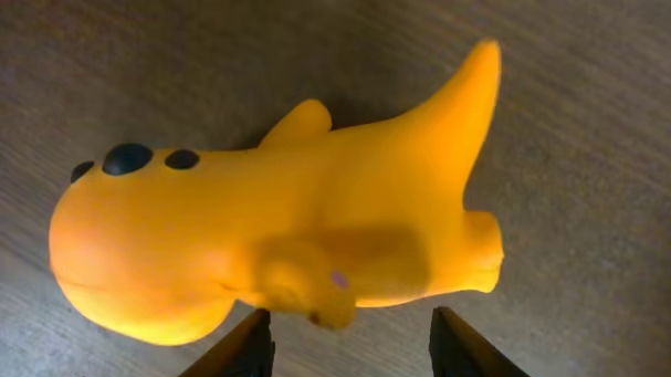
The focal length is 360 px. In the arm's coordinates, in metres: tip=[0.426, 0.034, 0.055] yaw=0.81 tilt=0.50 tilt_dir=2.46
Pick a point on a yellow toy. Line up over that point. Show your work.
Yellow toy: pixel (315, 226)
Spot straight below the gripper: (359, 281)
Error right in the image ≈ -0.011 m
Error up in the image ≈ 0.026 m
Image right, in the arm's axes = (cos(yaw), sin(yaw)) = (cos(0.81), sin(0.81)) = (0.689, 0.724)
Image up, in the arm's axes = (-sin(yaw), cos(yaw)) = (-0.724, 0.689)
Move = error right · image right + error up · image up = -0.011 · (0.689, 0.724) + 0.026 · (-0.724, 0.689) = (-0.026, 0.010) m
Target = tip + move = (0.426, 0.034) + (-0.026, 0.010) = (0.400, 0.044) m
Distance to move = √((-0.026)² + 0.010²) = 0.028 m
Lined up already (within 0.02 m)? 0.028 ≥ 0.02, so no
